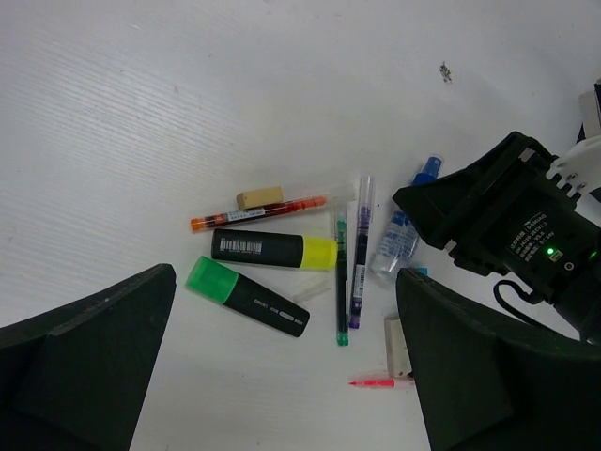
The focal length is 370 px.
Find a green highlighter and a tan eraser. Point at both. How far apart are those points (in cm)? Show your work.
Green highlighter: at (223, 286), depth: about 27.7 cm
Tan eraser: at (259, 197), depth: about 28.6 cm
Difference in the image plane: about 7.2 cm
Depth difference = 28.6 - 27.7 = 0.9 cm
Total distance = sqrt(difference in the image plane^2 + depth difference^2) = sqrt(7.2^2 + 0.9^2) = 7.3 cm
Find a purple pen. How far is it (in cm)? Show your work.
Pixel: (366, 190)
Edge pixels: (355, 328), (367, 176)
Apparent size = sqrt((367 - 355)^2 + (328 - 176)^2) = 152 px
Physical size: about 14.0 cm
Distance from the camera = focal length * physical size / apparent size = 370 * 14.0 / 152 = 34.1 cm
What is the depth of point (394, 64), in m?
0.36
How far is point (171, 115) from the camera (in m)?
0.28
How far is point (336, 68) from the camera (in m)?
0.34
